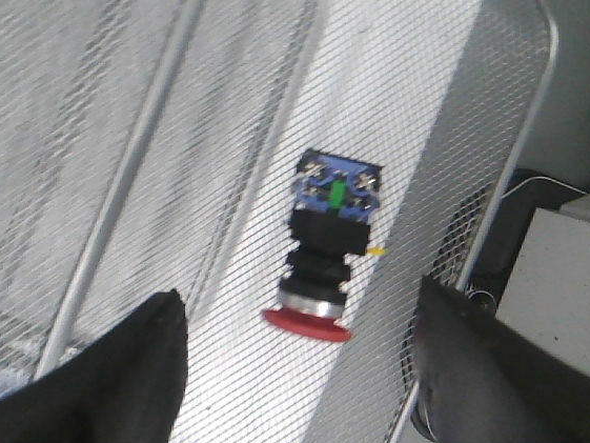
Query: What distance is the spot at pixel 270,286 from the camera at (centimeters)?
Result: 32.9
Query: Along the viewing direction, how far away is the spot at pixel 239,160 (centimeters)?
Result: 32.6
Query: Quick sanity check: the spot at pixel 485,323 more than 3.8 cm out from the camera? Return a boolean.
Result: true
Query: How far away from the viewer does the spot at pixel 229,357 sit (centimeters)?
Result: 33.2
